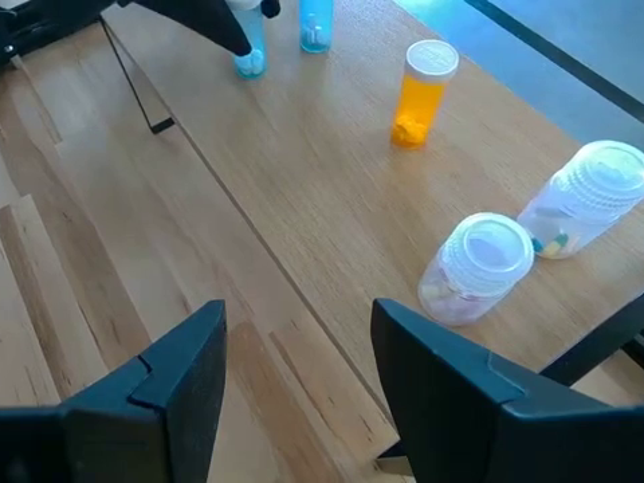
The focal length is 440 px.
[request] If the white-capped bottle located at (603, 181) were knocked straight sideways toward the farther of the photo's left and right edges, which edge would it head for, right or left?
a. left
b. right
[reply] a.
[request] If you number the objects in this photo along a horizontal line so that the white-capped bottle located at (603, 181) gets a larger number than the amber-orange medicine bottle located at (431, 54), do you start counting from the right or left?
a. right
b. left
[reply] b.
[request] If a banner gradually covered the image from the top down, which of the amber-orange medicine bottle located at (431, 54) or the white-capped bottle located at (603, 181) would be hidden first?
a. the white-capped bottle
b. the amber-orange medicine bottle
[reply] b.
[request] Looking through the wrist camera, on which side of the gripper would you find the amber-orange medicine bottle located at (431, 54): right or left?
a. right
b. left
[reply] a.
